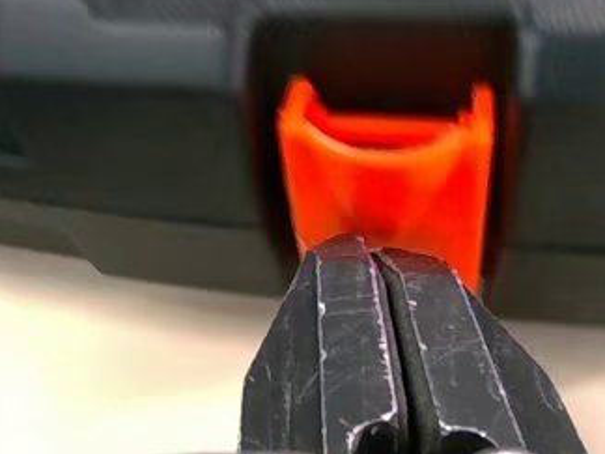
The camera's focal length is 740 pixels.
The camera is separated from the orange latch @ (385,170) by 0.086 meters.
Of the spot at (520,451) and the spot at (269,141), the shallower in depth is the spot at (520,451).
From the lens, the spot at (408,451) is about 0.062 meters away.
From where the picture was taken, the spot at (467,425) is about 0.060 meters away.
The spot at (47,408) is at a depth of 0.143 meters.
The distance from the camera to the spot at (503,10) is 0.095 meters.
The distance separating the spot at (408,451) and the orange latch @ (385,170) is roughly 0.035 meters.
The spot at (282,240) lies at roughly 0.113 meters from the camera.
